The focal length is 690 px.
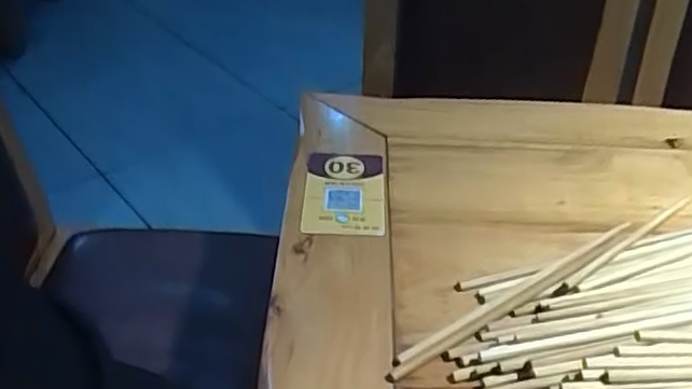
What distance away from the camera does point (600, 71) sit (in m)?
1.27

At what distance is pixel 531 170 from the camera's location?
2.116ft

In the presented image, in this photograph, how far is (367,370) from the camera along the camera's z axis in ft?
1.47

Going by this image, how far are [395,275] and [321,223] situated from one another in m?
0.08

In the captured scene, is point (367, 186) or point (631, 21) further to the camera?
point (631, 21)

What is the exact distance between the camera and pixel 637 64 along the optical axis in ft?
4.01

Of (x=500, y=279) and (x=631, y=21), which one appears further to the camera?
(x=631, y=21)

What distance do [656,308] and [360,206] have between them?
9.40 inches

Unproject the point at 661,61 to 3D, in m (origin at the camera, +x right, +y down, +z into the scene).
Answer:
(0.558, -0.234, 1.224)

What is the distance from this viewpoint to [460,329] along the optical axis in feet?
1.55

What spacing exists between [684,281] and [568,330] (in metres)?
0.12

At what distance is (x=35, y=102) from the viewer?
2.06m

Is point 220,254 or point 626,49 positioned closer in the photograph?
point 220,254

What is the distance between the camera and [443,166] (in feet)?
2.12

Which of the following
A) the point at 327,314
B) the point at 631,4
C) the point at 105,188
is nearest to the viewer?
the point at 327,314

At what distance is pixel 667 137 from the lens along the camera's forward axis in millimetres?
700

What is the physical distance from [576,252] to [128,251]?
58.1 centimetres

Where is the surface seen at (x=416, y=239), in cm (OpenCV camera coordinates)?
(5.7, 3.7, 55.8)

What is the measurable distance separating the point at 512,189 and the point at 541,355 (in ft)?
0.68

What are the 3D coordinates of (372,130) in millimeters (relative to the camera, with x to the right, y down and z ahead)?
(26, -63, 681)

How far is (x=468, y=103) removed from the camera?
72.6 centimetres

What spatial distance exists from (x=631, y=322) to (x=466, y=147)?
0.841 feet

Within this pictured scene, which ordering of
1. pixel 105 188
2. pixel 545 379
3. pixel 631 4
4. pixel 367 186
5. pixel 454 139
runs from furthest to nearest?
pixel 105 188 > pixel 631 4 > pixel 454 139 > pixel 367 186 > pixel 545 379
